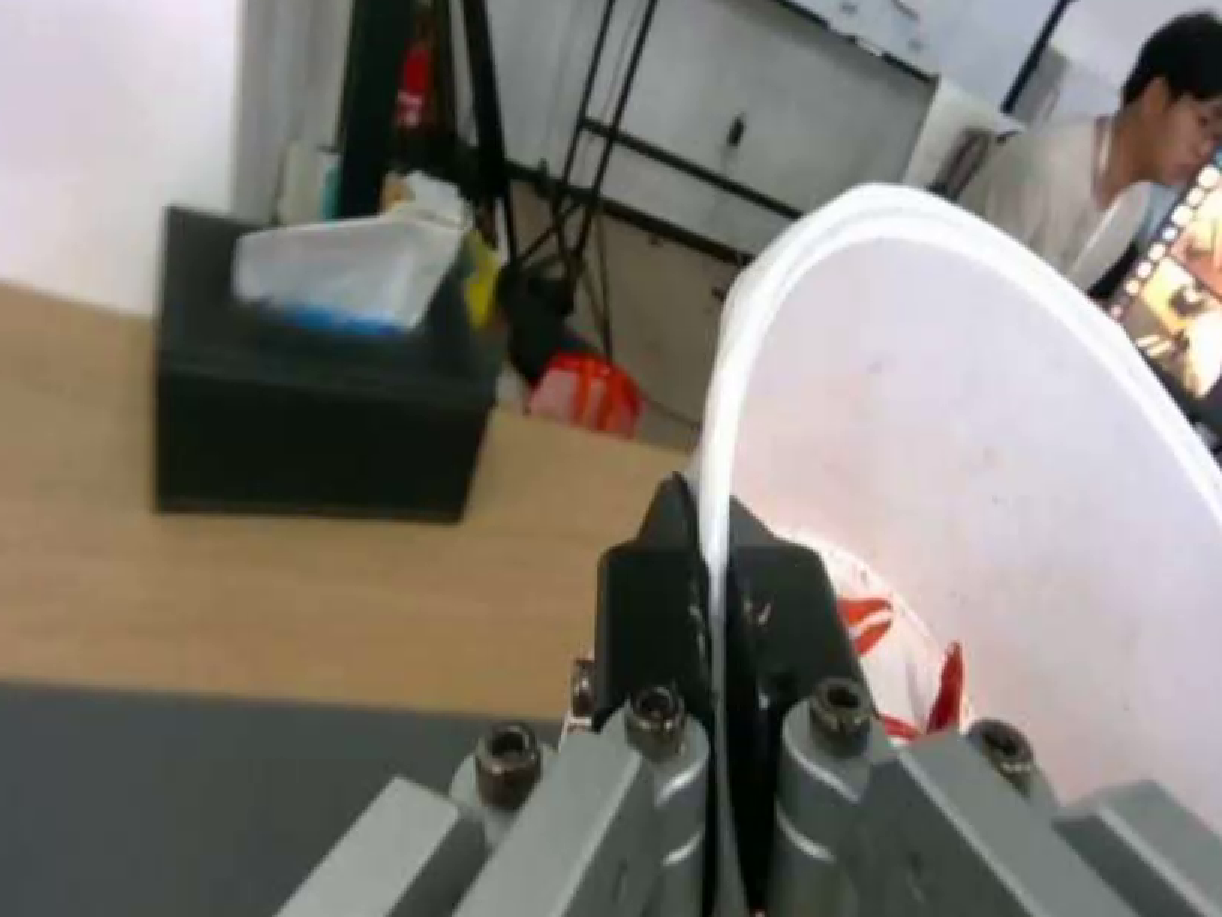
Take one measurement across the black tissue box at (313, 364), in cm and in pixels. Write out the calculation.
True size ≈ 20.6 cm
Edge pixels: (156, 359), (497, 371)
Size in the image = √((497 − 156)² + (371 − 359)²) = 341 px
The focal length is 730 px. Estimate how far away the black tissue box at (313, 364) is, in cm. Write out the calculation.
Distance = focal length × true size / size in the image = 730 × 20.6 / 341 = 44.1 cm
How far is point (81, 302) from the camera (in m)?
0.530
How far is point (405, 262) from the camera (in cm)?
46.6
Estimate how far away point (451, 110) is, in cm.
239.2
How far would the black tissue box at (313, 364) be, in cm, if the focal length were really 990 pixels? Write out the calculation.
Distance = focal length × true size / size in the image = 990 × 20.6 / 341 = 59.8 cm
